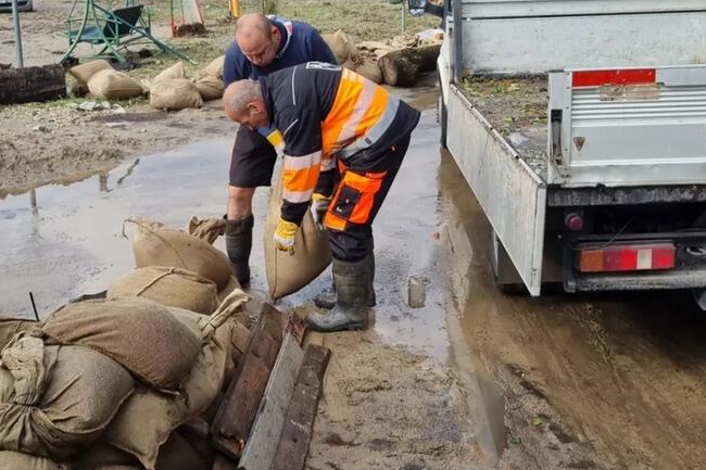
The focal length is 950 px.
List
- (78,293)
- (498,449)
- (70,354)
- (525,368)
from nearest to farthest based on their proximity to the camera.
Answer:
(70,354) → (498,449) → (525,368) → (78,293)

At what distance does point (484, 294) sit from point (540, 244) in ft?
4.95

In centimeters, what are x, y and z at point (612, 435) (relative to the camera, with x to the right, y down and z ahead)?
(102, 79, 381)

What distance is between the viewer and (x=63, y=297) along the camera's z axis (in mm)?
5301

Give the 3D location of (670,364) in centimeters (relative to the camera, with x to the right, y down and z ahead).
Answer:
(147, 60, 445)

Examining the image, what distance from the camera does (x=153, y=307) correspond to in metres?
3.36

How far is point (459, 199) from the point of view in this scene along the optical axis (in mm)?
7279

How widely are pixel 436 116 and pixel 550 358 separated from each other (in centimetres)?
654

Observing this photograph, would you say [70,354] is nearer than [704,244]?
Yes

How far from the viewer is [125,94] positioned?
11.4 meters

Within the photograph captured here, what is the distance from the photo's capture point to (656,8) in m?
6.56

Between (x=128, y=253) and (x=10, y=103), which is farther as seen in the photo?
(x=10, y=103)

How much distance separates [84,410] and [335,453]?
48.3 inches

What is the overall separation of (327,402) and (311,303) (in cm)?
122

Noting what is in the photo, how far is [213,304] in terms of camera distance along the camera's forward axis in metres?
4.43

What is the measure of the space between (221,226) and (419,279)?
120cm

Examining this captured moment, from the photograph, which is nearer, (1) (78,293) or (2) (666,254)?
(2) (666,254)

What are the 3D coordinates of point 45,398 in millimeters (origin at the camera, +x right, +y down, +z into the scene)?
(-915, 487, 2826)

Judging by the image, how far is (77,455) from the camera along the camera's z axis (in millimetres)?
2937

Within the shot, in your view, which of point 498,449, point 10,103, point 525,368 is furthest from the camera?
point 10,103

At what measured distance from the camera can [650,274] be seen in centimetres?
420

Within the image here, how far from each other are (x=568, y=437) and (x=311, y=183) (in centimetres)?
167

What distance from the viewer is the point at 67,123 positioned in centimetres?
1005
